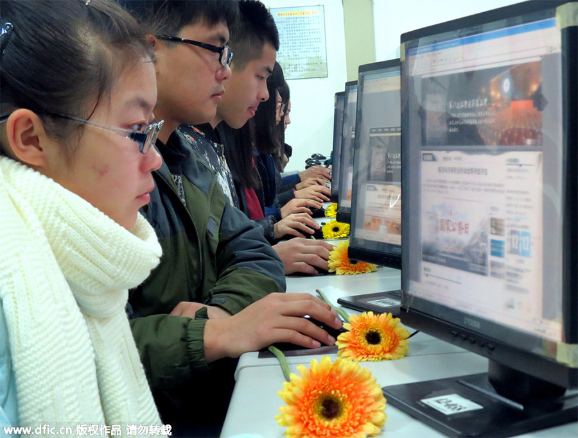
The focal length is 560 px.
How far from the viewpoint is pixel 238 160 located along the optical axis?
2.47m

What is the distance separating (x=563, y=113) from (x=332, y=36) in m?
4.71

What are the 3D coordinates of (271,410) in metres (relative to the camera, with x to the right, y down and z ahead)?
(-0.02, 0.24, 0.71)

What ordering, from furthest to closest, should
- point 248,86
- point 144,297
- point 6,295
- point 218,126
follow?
point 218,126
point 248,86
point 144,297
point 6,295

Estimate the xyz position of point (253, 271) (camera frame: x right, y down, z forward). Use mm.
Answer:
(-81, 121, 1286)

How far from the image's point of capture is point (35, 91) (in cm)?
75

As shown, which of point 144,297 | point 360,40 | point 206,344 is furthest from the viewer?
point 360,40

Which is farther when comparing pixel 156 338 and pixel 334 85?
pixel 334 85

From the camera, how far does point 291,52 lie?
16.6 ft

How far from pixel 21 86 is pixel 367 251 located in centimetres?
76

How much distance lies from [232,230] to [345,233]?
798 mm

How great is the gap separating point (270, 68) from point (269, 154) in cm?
106

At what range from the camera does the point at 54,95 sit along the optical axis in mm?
758

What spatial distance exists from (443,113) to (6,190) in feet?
1.88

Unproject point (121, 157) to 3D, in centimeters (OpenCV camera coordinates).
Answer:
(-25, -9, 82)

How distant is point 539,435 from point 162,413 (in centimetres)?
78

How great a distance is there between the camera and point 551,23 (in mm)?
541

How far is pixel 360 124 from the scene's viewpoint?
1277mm

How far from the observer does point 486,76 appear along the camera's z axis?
24.8 inches

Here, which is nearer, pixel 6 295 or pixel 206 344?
pixel 6 295

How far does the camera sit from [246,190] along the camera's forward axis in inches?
97.0

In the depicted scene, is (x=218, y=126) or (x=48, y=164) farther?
(x=218, y=126)

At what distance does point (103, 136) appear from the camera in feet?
2.63
